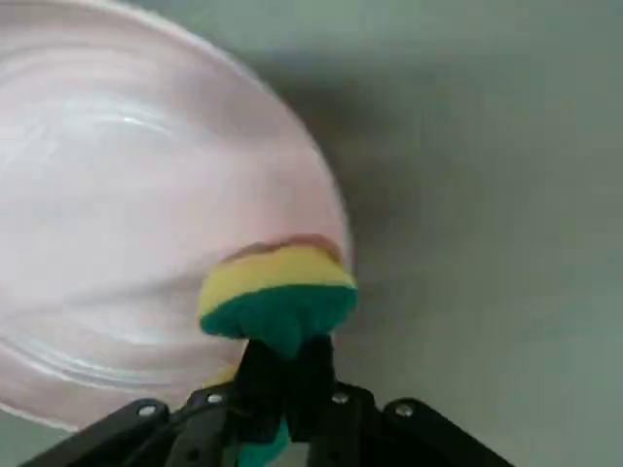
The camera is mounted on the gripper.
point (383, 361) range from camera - 9 inches
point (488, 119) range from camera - 6 inches
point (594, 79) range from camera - 6 inches
